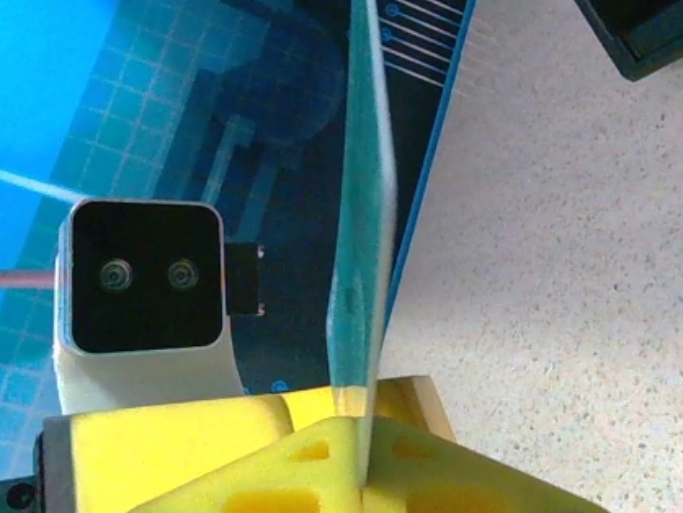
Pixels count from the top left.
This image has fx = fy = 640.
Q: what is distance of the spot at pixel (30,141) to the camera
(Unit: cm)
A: Its depth is about 70.2 cm.
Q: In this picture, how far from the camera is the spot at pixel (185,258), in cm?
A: Maybe 18.2 cm.
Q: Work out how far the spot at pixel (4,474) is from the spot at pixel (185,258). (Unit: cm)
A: Roughly 62.4 cm.
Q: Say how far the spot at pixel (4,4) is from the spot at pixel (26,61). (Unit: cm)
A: It's about 6.9 cm.
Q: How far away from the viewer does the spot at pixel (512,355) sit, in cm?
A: Maybe 45.4 cm.
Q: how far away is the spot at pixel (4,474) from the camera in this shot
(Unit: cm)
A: It's about 67.8 cm away.
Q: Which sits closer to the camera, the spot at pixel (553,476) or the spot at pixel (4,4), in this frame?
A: It looks like the spot at pixel (553,476) is nearer.
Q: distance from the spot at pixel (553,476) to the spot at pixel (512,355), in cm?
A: Close to 10.1 cm.
